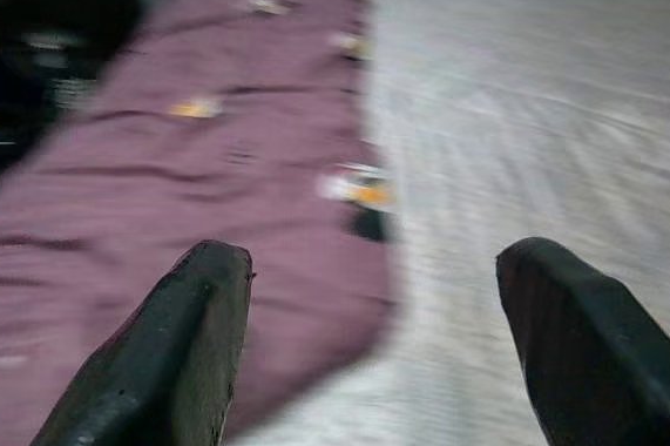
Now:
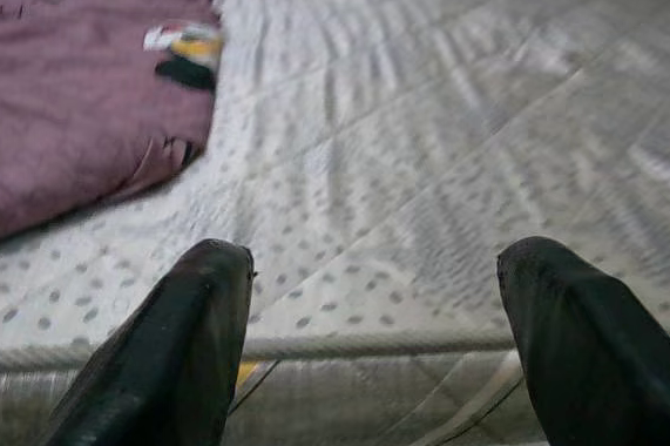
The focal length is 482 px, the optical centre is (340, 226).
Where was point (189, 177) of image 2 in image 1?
[399, 339]
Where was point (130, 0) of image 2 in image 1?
[307, 147]
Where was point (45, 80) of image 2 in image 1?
[264, 245]
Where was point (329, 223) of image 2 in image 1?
hidden
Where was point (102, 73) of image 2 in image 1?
[306, 233]
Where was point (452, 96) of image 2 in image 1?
[619, 225]
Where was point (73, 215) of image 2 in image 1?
[315, 385]
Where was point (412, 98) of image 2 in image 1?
[579, 230]
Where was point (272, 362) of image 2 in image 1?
out of view
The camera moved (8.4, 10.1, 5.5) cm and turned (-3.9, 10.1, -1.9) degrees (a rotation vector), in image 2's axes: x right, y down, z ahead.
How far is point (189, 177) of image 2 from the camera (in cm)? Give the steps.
Same point in image 1: (399, 339)
Lens distortion: small
Without the rotation = (399, 339) rotated by (3.9, -10.1, 1.9) degrees = (310, 305)
Shift in y = 305 - 177 = 128 px
Pixels from centre = 305 - 226 = 79 px
Depth = (focal length × move down - pixels from centre × move ahead) / shift = (482 × 10.1 - 79 × 5.5) / 128 = (4868.2 - 434.5) / 128 = 4433.7 / 128 = 34.6 cm
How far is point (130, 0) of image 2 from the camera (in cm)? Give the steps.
Same point in image 1: (307, 147)
Lens distortion: small
Without the rotation = (307, 147) rotated by (3.9, -10.1, 1.9) degrees = (222, 108)
Shift in y = 108 - 0 = 108 px
Pixels from centre = 108 - 226 = -118 px
Depth = (focal length × move down - pixels from centre × move ahead) / shift = (482 × 10.1 - (-118) × 5.5) / 108 = (4868.2 - (-649)) / 108 = 5517.2 / 108 = 51.1 cm
